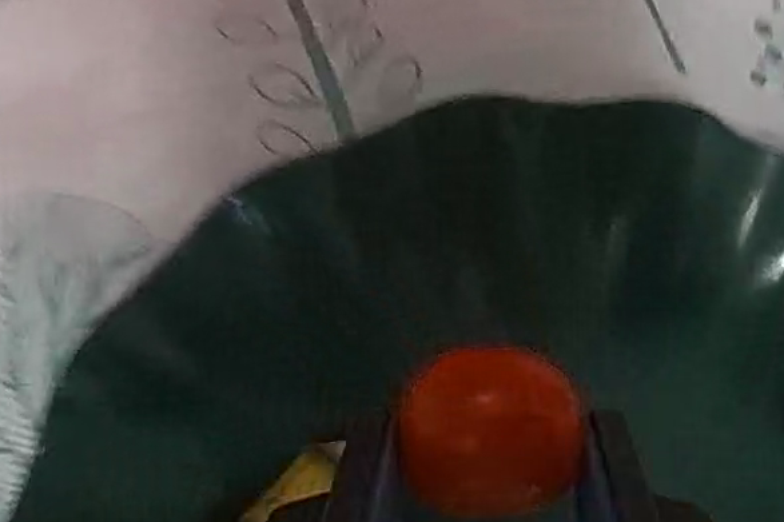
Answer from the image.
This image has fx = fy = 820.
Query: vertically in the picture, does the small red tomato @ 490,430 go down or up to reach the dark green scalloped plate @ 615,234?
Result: up
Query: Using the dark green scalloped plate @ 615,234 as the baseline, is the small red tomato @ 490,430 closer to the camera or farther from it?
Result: closer
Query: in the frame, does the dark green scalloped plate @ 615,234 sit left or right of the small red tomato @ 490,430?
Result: right
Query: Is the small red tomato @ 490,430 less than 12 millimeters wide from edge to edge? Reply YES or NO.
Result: NO
